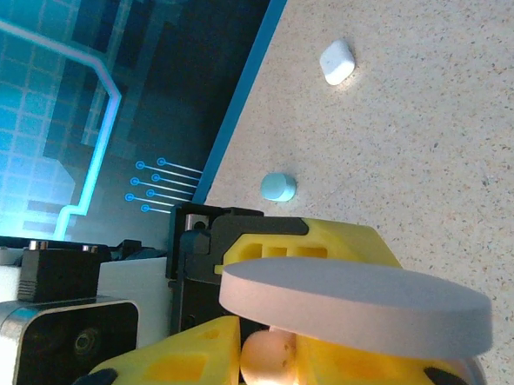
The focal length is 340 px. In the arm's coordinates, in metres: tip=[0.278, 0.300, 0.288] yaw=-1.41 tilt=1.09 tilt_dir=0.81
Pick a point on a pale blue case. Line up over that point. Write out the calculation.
Pale blue case: at (278, 187)
Where the gripper would land: (268, 333)
Gap right in the image ≈ -0.261 m, after correcting for the viewing angle (in raw pixels, the point is right of the landing spot)
Gap up in the image ≈ 0.188 m
Image right, in the arm's axes = (cos(yaw), sin(yaw)) = (cos(-1.41), sin(-1.41)) = (0.160, -0.987)
Image up, in the arm's axes = (-sin(yaw), cos(yaw)) = (0.987, 0.160)
Move = gap right * image right + gap up * image up = -0.261 * (0.160, -0.987) + 0.188 * (0.987, 0.160) = (0.144, 0.288) m
Goal = tip + move = (0.278, 0.300) + (0.144, 0.288) = (0.422, 0.588) m
Length of the move = sqrt(0.144^2 + 0.288^2) = 0.322 m
Lined up to begin with (within 0.02 m)? 0.322 >= 0.02, so no
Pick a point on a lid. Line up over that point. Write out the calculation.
Lid: at (357, 303)
Where the gripper would land: (268, 333)
Gap right in the image ≈ 0.039 m
Gap up in the image ≈ 0.006 m
Image right, in the arm's axes = (cos(yaw), sin(yaw)) = (cos(-1.41), sin(-1.41)) = (0.160, -0.987)
Image up, in the arm's axes = (-sin(yaw), cos(yaw)) = (0.987, 0.160)
Move = gap right * image right + gap up * image up = 0.039 * (0.160, -0.987) + 0.006 * (0.987, 0.160) = (0.012, -0.038) m
Goal = tip + move = (0.278, 0.300) + (0.012, -0.038) = (0.290, 0.262) m
Length of the move = sqrt(0.012^2 + (-0.038)^2) = 0.040 m
Lined up to begin with (within 0.02 m)? 0.040 >= 0.02, so no
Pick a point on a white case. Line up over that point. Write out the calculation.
White case: at (337, 62)
Where the gripper would land: (268, 333)
Gap right in the image ≈ -0.141 m, after correcting for the viewing angle (in raw pixels, the point is right of the landing spot)
Gap up in the image ≈ 0.331 m
Image right, in the arm's axes = (cos(yaw), sin(yaw)) = (cos(-1.41), sin(-1.41)) = (0.160, -0.987)
Image up, in the arm's axes = (-sin(yaw), cos(yaw)) = (0.987, 0.160)
Move = gap right * image right + gap up * image up = -0.141 * (0.160, -0.987) + 0.331 * (0.987, 0.160) = (0.304, 0.192) m
Goal = tip + move = (0.278, 0.300) + (0.304, 0.192) = (0.582, 0.492) m
Length of the move = sqrt(0.304^2 + 0.192^2) = 0.360 m
Lined up to begin with (within 0.02 m)? 0.360 >= 0.02, so no
